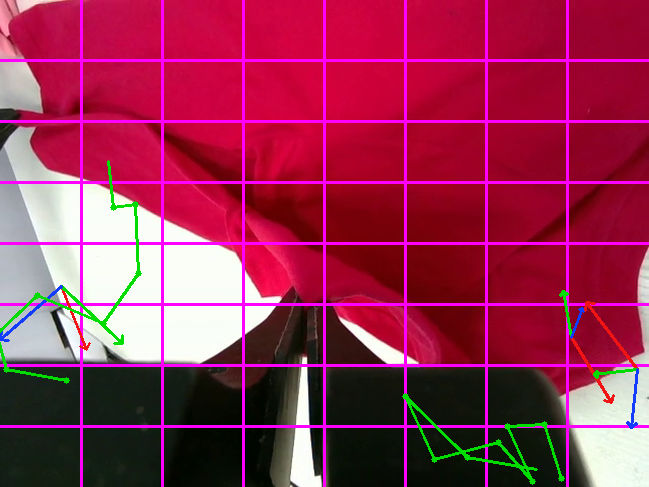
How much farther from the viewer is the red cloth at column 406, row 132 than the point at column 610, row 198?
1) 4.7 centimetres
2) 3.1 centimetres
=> 1
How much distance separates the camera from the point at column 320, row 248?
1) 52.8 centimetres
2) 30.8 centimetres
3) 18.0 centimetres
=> 2
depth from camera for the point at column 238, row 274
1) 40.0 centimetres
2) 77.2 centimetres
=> 1
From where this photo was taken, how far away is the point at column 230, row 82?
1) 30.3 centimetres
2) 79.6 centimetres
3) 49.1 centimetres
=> 1
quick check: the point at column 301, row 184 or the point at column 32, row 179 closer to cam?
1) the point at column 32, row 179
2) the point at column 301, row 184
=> 2
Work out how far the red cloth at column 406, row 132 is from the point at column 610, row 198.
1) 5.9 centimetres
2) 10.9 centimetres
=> 2
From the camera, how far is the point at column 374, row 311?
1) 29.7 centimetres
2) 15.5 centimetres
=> 1
